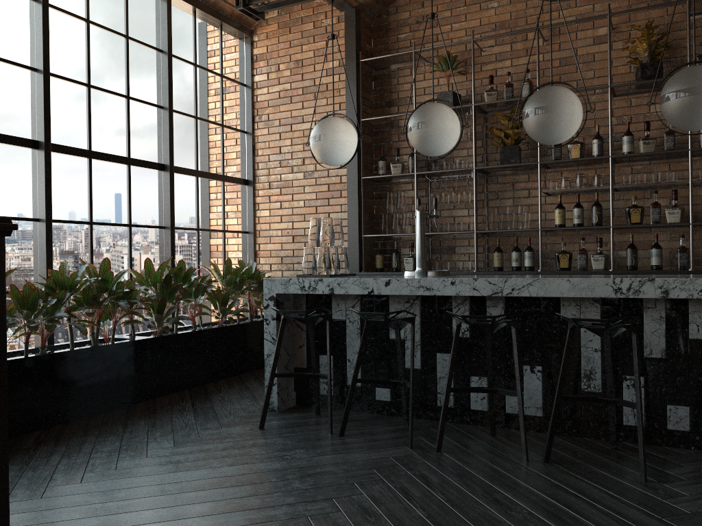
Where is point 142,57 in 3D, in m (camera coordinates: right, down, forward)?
(-1.80, -1.78, 5.25)

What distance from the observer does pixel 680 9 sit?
5013 mm

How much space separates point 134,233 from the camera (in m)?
5.14

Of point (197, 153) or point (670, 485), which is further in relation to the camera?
point (197, 153)

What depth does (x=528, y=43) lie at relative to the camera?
5582 millimetres

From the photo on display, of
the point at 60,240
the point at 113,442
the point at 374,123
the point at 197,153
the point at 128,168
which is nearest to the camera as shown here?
the point at 113,442

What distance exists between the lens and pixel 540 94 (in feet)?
11.4

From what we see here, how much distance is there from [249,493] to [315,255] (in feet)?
6.42

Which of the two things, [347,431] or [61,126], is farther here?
[61,126]

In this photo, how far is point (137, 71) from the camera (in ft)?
17.0

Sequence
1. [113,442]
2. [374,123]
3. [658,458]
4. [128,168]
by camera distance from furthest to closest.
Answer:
[374,123]
[128,168]
[113,442]
[658,458]

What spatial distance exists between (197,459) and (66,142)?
2763 mm

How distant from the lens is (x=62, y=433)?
12.0ft

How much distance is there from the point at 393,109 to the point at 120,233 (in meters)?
2.93

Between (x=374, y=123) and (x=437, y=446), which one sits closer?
(x=437, y=446)

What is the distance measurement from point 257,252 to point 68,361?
112 inches

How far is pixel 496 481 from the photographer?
9.02 ft

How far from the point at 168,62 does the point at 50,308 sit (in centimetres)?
263

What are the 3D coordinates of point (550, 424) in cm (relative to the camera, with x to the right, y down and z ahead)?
(99, 80, 301)

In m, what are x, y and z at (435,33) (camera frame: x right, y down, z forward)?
(0.83, -2.27, 5.99)

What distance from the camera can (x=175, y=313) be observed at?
5.05 meters

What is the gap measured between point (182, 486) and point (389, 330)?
1648 millimetres

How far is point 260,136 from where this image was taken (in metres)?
6.47
